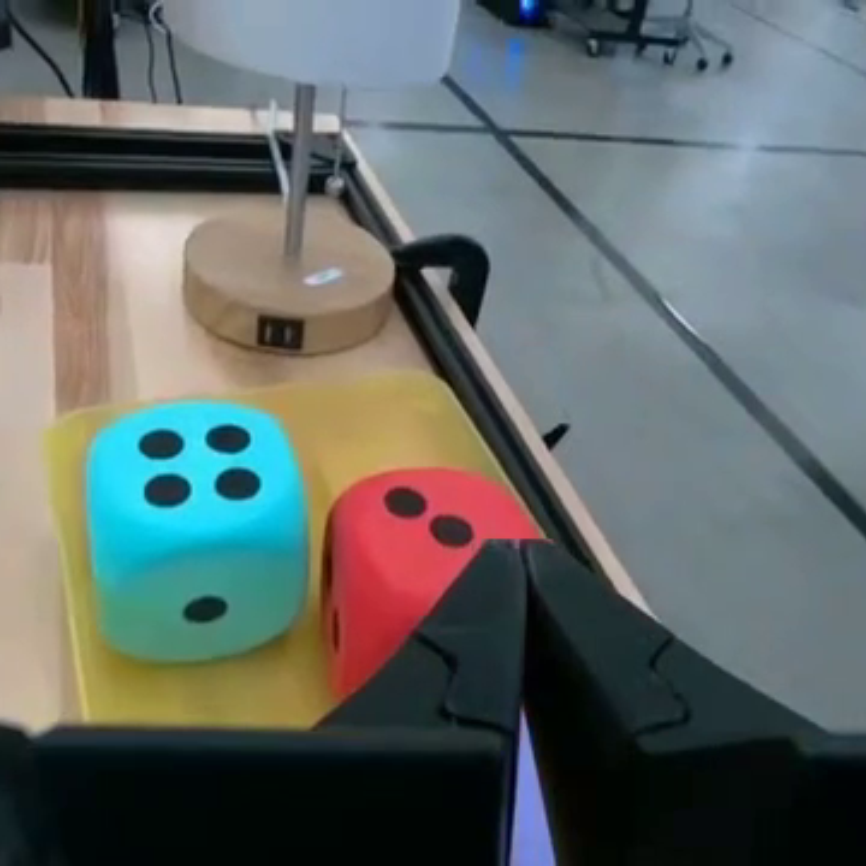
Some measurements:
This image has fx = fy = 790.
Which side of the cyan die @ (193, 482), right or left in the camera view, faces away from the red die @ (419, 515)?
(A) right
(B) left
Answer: B
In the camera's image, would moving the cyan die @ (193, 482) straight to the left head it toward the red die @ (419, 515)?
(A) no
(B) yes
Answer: A
